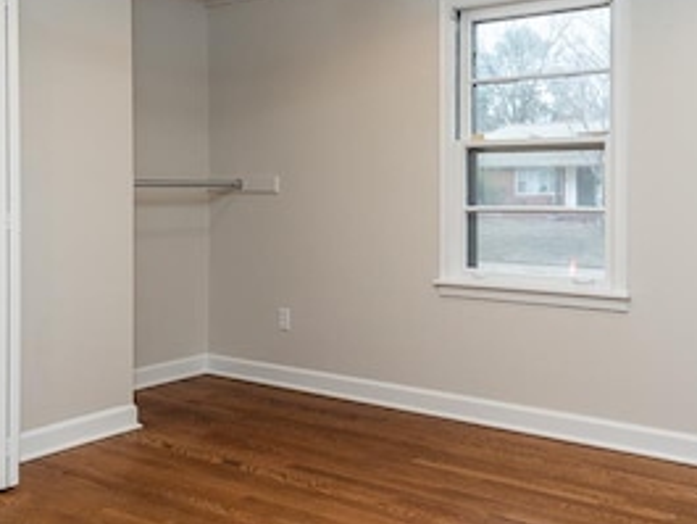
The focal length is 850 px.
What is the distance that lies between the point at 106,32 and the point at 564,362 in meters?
2.64

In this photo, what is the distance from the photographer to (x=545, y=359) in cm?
402

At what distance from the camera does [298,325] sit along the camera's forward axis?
5.03 meters

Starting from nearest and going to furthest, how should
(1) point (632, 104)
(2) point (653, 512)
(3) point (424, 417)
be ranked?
(2) point (653, 512) < (1) point (632, 104) < (3) point (424, 417)

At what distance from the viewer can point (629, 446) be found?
376 cm

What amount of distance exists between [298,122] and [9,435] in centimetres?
230

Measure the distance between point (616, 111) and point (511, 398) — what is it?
4.84ft

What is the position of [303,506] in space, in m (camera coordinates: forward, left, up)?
(3.25, 0.16, -0.91)

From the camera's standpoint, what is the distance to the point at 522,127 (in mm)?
4143

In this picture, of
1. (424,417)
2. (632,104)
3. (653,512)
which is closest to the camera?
(653,512)

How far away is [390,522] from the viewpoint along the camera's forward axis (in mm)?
3083

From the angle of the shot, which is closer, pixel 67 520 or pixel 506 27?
pixel 67 520

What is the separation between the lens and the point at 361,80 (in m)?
4.61

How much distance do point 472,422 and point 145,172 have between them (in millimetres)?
2409

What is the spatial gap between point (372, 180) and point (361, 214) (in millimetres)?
202

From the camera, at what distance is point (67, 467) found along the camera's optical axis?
3767 mm

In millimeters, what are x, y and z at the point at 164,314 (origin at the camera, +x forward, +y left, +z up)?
(5285, 1095, -310)

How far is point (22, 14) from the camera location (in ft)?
12.3

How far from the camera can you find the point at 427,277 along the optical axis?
14.5ft

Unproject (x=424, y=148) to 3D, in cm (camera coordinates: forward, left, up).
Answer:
(436, -40, 59)

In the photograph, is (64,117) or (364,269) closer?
(64,117)

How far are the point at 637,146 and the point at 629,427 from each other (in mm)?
1259

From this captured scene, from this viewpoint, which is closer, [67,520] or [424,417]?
[67,520]
